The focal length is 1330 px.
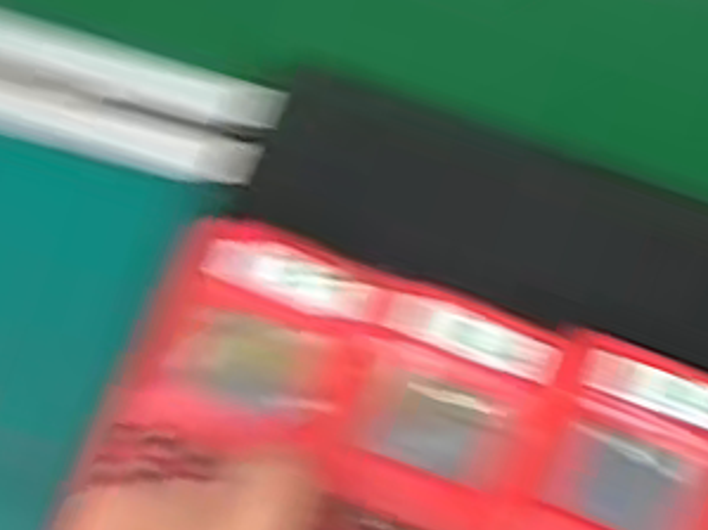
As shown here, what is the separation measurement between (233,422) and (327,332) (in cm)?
4.2

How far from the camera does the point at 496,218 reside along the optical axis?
488mm

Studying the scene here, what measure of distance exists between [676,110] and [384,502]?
510 millimetres

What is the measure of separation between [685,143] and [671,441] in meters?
0.469

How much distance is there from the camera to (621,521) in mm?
398

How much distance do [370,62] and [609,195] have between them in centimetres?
39.1

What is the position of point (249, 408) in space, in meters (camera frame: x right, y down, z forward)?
(-0.032, 0.044, 0.405)

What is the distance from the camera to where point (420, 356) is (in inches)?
16.33

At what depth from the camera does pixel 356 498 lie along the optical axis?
39.7 centimetres

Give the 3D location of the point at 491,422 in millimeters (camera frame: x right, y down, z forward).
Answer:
(42, 48, 406)

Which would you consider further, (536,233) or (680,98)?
(680,98)

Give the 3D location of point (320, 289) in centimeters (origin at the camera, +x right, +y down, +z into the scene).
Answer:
(-1.1, 0.8, 42.6)

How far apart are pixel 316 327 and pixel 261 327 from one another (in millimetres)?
17

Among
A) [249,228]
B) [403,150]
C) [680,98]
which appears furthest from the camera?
[680,98]

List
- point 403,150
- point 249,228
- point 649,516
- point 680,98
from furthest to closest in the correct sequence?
point 680,98 → point 403,150 → point 249,228 → point 649,516

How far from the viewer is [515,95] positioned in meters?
0.857

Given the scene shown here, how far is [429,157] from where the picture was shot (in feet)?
1.589

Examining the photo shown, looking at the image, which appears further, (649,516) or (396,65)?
(396,65)

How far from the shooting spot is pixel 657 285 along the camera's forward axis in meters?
0.482

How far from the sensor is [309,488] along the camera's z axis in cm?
36.7

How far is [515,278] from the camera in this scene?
0.489 metres

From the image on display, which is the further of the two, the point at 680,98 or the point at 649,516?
the point at 680,98
